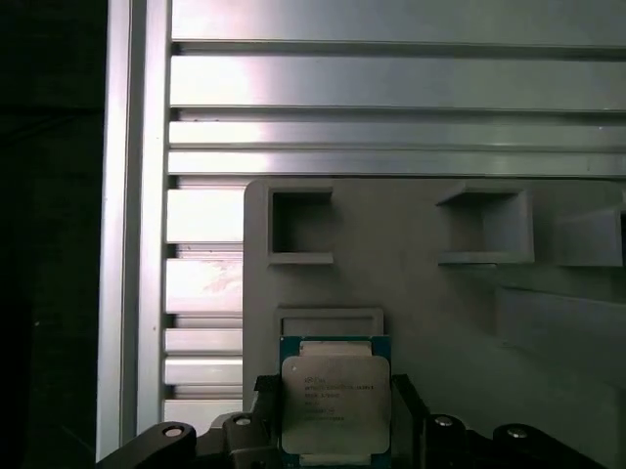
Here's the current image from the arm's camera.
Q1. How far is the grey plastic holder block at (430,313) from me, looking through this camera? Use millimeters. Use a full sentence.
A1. The grey plastic holder block at (430,313) sits 216 mm from the camera.

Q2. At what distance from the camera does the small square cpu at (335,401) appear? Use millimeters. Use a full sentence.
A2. Relative to the camera, the small square cpu at (335,401) sits at a depth of 150 mm.

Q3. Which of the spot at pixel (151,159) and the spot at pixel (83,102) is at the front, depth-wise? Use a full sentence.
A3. Between the spot at pixel (151,159) and the spot at pixel (83,102), the one more in the foreground is the spot at pixel (151,159).

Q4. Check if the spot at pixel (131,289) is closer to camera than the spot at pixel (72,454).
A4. Yes

